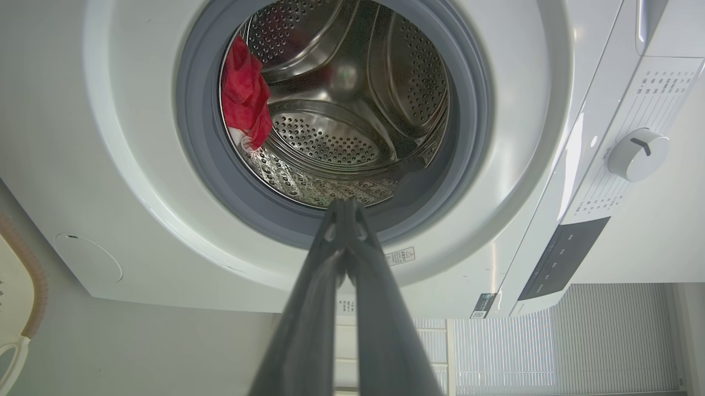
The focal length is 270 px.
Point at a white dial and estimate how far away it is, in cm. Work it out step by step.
Position in the image: (638, 153)
Edges: (626, 179), (651, 130)
Apparent span = sqrt((651 - 626)^2 + (179 - 130)^2) = 55 px
Actual span ≈ 5.5 cm
Depth = focal length * actual span / apparent span = 270 * 5.5 / 55 = 27.0 cm
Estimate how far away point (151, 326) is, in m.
0.659
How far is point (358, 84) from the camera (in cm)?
62.7
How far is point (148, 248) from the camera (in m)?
0.390
